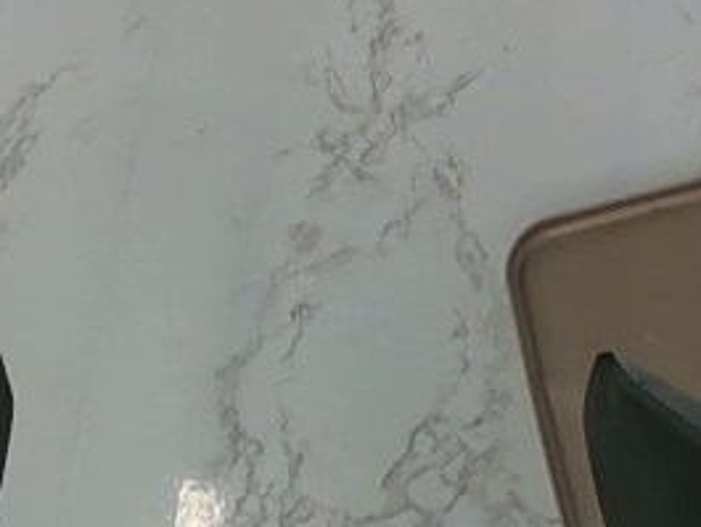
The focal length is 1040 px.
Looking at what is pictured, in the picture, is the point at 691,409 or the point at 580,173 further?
the point at 580,173

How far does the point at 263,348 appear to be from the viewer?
404 mm

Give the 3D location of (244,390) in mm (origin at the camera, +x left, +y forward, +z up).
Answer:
(41, 400, -49)

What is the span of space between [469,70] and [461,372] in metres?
0.123

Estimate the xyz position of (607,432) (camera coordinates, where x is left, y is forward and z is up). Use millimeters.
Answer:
(-35, 143, -23)

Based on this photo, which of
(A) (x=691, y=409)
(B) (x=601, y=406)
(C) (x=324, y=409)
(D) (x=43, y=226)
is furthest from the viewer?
(D) (x=43, y=226)

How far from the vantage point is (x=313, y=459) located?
1.273ft

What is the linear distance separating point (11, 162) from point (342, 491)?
205 mm

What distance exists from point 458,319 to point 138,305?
12.9cm

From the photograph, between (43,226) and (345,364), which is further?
(43,226)

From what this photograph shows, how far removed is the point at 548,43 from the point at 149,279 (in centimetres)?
18.7

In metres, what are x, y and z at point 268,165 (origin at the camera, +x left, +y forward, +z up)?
(0.034, 0.425, 0.040)

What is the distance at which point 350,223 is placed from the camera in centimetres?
41.1

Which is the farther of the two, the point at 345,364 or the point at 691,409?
the point at 345,364

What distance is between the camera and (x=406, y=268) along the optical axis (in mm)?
402

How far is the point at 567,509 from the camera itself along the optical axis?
1.198ft

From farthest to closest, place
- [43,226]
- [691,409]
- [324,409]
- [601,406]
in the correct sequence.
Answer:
[43,226] → [324,409] → [601,406] → [691,409]

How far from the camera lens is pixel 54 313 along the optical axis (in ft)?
1.391

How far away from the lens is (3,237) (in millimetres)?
438

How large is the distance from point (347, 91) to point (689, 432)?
328 millimetres

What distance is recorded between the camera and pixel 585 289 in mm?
385

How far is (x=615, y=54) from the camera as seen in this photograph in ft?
1.346

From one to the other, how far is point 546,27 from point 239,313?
0.553 ft
